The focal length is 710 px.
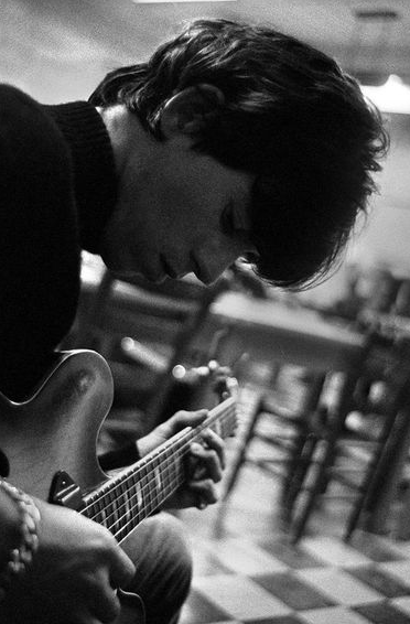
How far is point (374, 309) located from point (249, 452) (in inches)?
113

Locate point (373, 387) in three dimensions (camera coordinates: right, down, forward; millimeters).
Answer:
(1266, 568, 5346)

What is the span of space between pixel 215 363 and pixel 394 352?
6.93 feet

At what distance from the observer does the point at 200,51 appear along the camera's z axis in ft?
3.16

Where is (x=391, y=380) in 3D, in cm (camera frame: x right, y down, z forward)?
(89, 33, 338)

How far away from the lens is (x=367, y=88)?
16.4ft

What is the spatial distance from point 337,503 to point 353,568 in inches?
46.0

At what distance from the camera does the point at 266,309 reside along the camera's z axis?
3566 mm

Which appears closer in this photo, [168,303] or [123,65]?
[123,65]

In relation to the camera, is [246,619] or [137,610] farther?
[246,619]

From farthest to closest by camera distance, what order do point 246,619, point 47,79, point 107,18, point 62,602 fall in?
1. point 47,79
2. point 107,18
3. point 246,619
4. point 62,602

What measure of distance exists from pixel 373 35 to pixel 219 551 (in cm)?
313

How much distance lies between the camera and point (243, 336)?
282 centimetres

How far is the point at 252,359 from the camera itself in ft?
10.1

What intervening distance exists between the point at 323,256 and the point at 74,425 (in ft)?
1.47

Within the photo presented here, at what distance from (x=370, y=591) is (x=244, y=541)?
0.70 metres

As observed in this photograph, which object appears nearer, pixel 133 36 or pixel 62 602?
pixel 62 602

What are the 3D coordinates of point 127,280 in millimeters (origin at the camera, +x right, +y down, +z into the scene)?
(-255, -103, 2321)

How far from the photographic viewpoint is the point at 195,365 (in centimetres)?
147

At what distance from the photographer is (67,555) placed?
0.66 metres

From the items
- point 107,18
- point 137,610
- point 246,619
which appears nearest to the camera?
point 137,610

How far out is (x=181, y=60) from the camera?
973mm

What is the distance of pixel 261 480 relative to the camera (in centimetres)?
384
